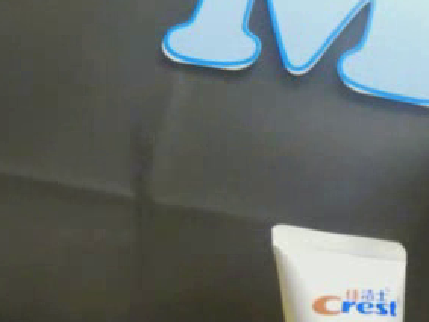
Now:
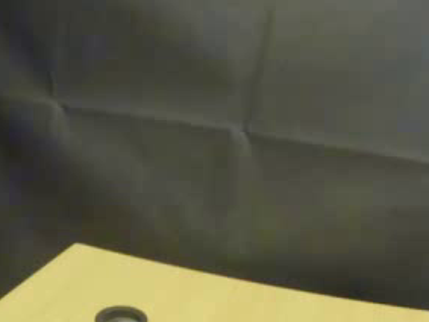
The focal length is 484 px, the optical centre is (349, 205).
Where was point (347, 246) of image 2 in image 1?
[25, 291]
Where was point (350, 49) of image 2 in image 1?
[32, 60]
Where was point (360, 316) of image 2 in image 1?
out of view
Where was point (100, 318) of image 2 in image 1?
out of view
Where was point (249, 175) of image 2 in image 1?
out of view
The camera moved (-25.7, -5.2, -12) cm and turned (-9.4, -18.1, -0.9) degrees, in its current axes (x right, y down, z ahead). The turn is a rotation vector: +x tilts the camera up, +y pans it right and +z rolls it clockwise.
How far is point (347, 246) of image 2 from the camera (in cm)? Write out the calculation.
In image 1: (25, 291)
Lens distortion: too large to triangulate
Depth: about 81.4 cm
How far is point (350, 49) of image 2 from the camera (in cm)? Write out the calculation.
In image 1: (32, 60)
Lens distortion: too large to triangulate
Depth: about 72.8 cm
